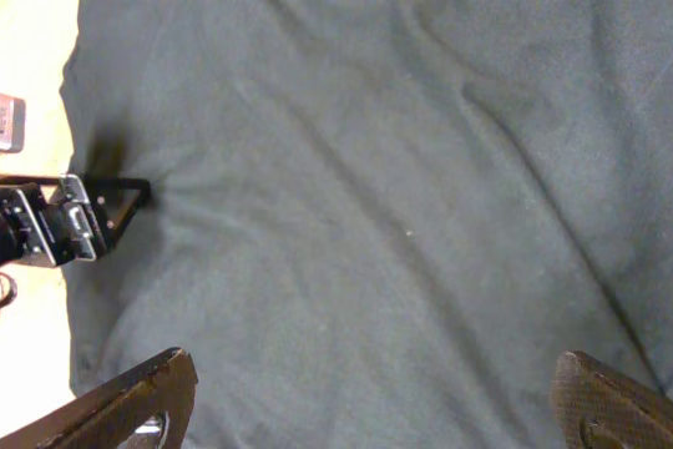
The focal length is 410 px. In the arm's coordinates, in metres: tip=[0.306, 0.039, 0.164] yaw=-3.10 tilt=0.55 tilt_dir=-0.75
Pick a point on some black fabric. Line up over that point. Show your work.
Black fabric: at (460, 176)
Where the gripper would land: (483, 266)
Gap right in the image ≈ -0.016 m
Gap up in the image ≈ 0.057 m
Image right, in the arm's axes = (cos(yaw), sin(yaw)) = (cos(-3.10), sin(-3.10)) = (-0.999, -0.042)
Image up, in the arm's axes = (-sin(yaw), cos(yaw)) = (0.042, -0.999)
Move = gap right × image right + gap up × image up = -0.016 × (-0.999, -0.042) + 0.057 × (0.042, -0.999) = (0.018, -0.056) m
Goal = tip + move = (0.306, 0.039) + (0.018, -0.056) = (0.324, -0.017) m
Length of the move = √(0.018² + (-0.056)²) = 0.059 m
Lined up already (within 0.02 m)? 0.059 ≥ 0.02, so no
